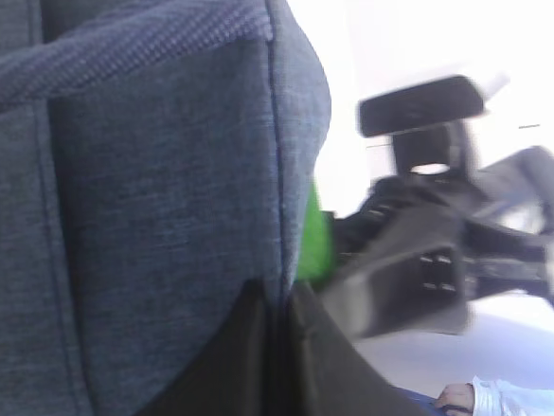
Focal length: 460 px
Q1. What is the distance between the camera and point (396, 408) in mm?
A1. 69mm.

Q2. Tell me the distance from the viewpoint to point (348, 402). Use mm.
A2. 70mm.

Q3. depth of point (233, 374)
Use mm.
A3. 77mm.

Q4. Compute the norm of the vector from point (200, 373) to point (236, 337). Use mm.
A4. 13mm.

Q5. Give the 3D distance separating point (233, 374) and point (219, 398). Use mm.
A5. 7mm.

